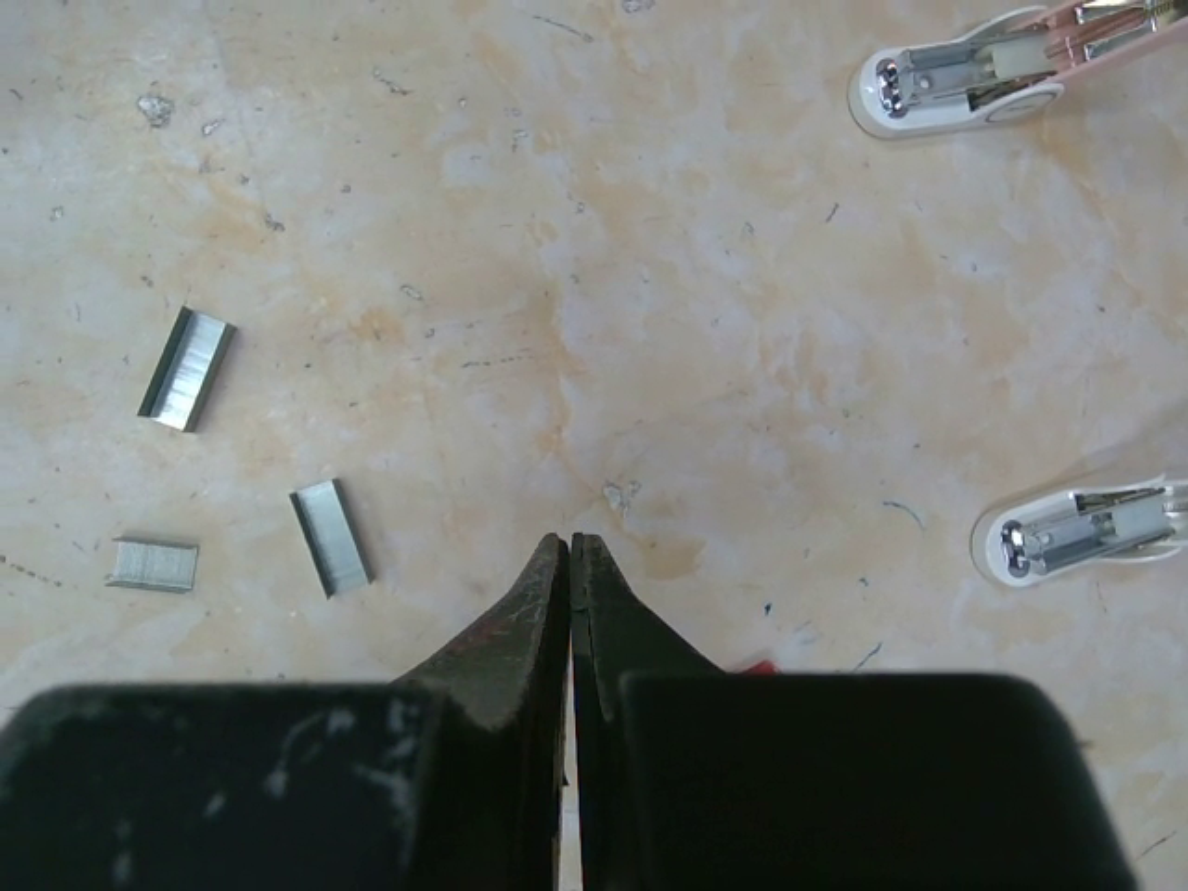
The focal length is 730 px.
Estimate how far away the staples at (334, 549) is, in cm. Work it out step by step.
True span ≈ 3.2 cm
Endpoints: (313, 485), (348, 589)
Apparent span = √((348 − 313)² + (589 − 485)²) = 110 px
Depth = focal length × true span ÷ apparent span = 730 × 3.2 ÷ 110 = 21.2 cm
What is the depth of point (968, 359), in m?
0.251
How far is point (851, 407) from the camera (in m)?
0.242
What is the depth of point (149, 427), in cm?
20.1
